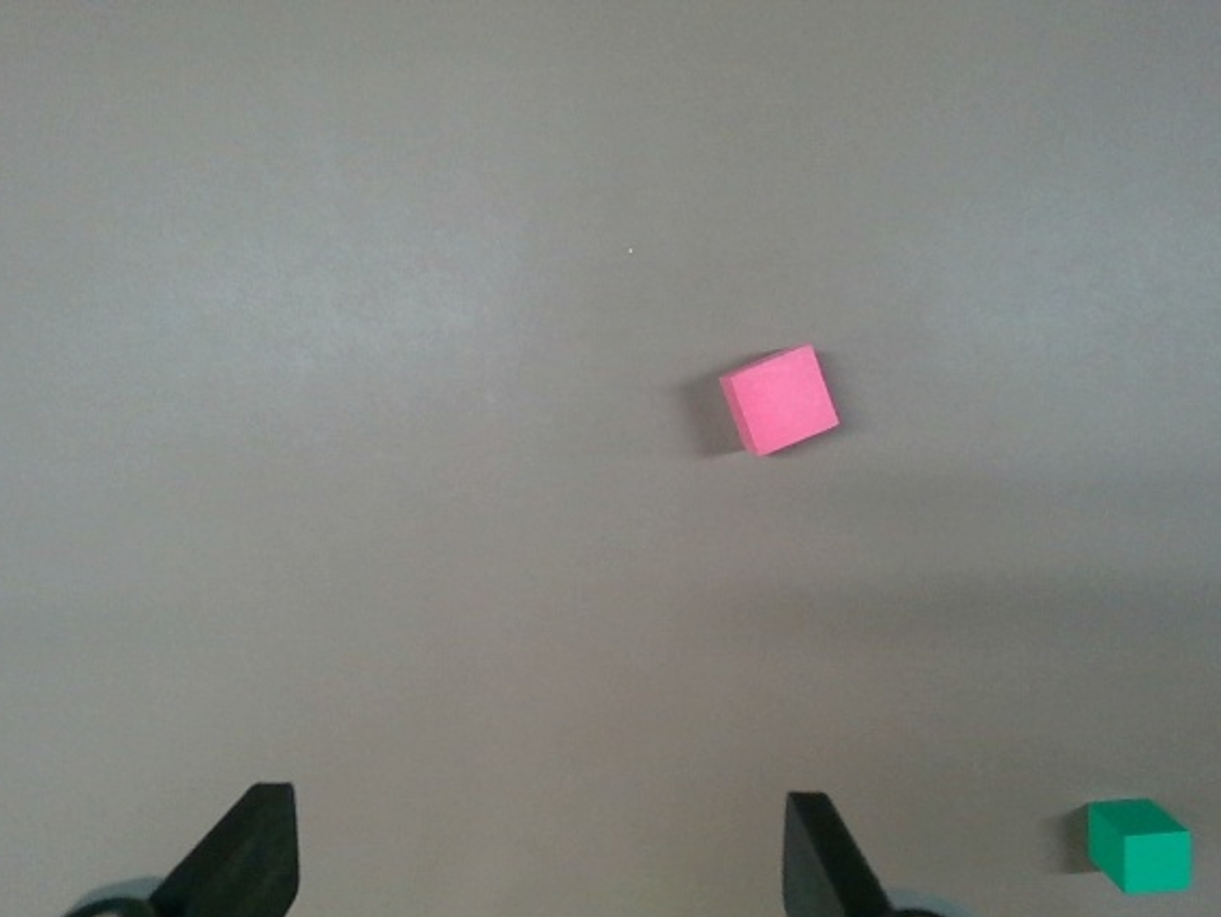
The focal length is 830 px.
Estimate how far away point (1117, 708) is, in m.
0.657
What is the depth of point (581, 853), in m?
0.692
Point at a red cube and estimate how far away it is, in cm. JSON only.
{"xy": [778, 401], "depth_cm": 56.6}
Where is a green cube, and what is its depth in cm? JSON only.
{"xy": [1142, 843], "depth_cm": 62.5}
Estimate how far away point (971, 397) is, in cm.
62.0
